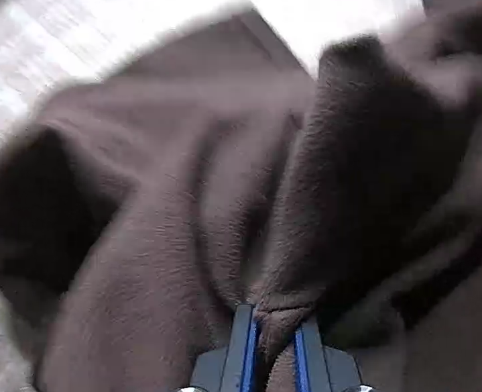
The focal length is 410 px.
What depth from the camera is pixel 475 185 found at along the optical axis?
127 mm

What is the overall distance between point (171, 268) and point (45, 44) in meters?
0.214

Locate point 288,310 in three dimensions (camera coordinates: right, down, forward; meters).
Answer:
(0.013, 0.031, 0.110)

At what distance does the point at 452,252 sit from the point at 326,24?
179mm

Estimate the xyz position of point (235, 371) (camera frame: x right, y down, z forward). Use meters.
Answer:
(-0.002, 0.039, 0.086)

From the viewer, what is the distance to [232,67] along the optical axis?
0.231m

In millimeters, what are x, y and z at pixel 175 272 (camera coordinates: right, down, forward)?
(-19, 22, 116)

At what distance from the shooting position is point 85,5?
26.0 cm

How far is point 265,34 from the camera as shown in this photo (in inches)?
9.57

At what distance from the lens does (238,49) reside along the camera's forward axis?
9.37 inches

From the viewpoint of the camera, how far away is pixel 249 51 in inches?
9.36

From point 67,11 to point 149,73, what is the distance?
102 millimetres

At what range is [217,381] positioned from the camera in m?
0.086

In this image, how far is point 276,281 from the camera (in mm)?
111

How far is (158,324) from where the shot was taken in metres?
0.109

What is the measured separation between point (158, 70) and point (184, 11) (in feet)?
0.183
